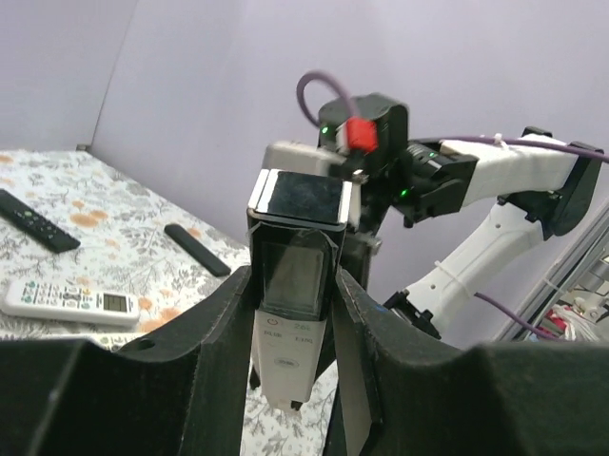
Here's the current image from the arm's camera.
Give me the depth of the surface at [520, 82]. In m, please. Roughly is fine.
approximately 0.67 m
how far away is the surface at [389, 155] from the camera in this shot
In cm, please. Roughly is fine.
approximately 32 cm
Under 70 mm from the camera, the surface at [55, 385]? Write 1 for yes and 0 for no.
1
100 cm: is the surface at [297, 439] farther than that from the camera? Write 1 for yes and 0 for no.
0
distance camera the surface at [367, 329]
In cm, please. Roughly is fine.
approximately 8 cm
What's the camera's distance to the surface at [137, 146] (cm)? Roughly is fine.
approximately 88 cm
